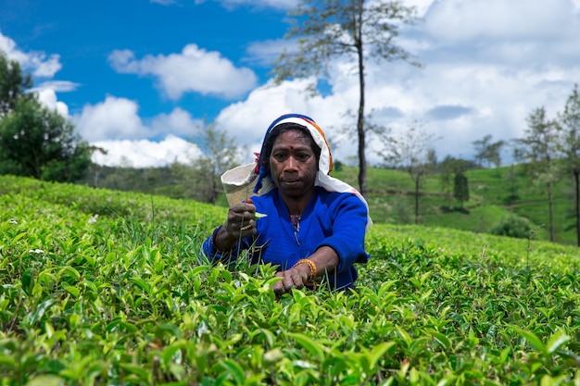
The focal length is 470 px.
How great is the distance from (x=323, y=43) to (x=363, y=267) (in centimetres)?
1531

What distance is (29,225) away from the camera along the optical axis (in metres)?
4.02

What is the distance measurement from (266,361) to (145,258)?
1.41 metres

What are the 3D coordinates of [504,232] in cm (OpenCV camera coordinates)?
(1258, 234, 2747)

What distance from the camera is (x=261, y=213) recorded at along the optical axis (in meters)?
3.27

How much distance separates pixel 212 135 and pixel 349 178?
51.5ft

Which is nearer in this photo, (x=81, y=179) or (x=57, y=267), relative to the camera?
(x=57, y=267)

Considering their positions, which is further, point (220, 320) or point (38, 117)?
point (38, 117)

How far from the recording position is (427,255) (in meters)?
5.30

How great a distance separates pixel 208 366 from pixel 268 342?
278mm

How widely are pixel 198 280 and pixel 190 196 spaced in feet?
147

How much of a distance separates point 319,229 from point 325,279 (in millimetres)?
417

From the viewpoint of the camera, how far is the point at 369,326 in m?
1.85

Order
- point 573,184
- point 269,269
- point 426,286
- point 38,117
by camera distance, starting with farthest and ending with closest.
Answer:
point 573,184, point 38,117, point 426,286, point 269,269

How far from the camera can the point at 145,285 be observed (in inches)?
78.4

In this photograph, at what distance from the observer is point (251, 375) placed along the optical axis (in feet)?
4.44

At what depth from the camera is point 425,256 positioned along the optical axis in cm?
522

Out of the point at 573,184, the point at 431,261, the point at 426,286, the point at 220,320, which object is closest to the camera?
the point at 220,320

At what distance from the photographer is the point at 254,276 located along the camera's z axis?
9.58 ft

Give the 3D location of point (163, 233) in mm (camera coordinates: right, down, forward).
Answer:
(-1124, 362, 4164)

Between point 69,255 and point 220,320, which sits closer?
point 220,320

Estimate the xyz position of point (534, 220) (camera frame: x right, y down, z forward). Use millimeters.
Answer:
(34731, 3954, 66625)

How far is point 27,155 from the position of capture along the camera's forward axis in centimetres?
2964
